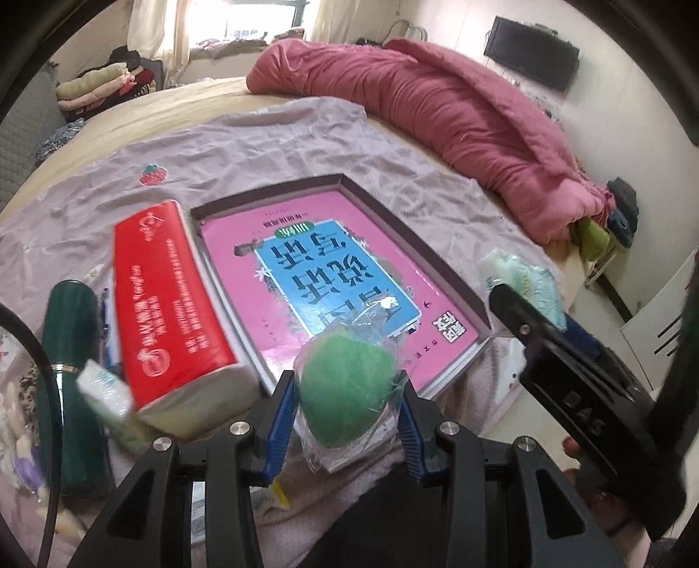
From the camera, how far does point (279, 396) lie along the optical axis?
0.094 metres

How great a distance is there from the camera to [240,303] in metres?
0.241

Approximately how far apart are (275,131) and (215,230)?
1.253 ft

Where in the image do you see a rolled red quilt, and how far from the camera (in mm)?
(459, 114), 491 mm

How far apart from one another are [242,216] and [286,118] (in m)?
0.427

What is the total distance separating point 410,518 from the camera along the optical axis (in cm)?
14.4

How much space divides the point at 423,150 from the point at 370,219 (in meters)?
0.444

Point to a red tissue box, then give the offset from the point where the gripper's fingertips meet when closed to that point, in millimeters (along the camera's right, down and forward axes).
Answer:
(168,302), offset (-109, -36, 9)

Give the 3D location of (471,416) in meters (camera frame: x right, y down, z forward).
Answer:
(0.129, 0.115, 0.237)

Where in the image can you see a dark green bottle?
[70,350]

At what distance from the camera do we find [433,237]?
1.166 feet

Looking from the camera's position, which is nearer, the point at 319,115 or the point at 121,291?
the point at 121,291

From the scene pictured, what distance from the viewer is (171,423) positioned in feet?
0.427

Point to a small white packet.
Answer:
(109, 393)

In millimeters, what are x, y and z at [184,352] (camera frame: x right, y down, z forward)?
(-88, 26, 126)

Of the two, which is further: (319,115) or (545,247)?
(319,115)

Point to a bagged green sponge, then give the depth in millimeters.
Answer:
(345,393), 102 millimeters

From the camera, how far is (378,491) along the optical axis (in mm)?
178

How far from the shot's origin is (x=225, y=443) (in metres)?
0.065

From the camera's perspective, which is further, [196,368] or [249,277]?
[249,277]

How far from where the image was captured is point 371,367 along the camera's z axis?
10.6 cm

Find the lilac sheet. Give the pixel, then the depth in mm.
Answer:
(306, 131), 517 mm

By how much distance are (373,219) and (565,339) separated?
30.1 centimetres
